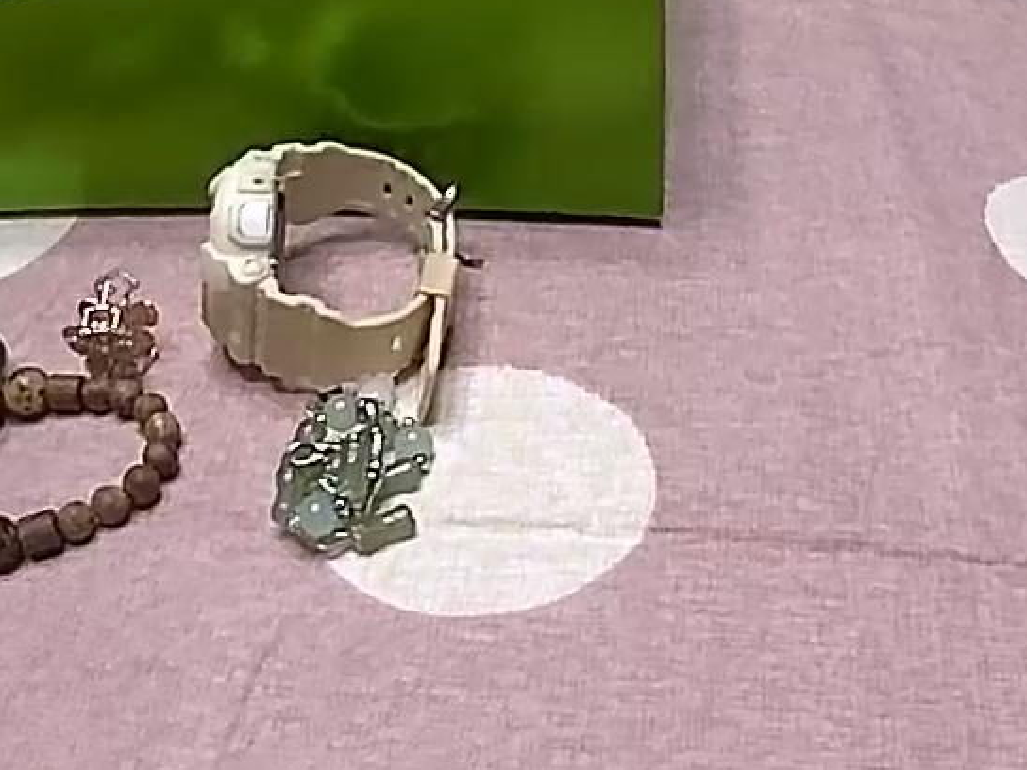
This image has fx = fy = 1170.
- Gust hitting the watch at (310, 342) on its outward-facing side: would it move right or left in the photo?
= right
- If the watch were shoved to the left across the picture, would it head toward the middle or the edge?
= the edge
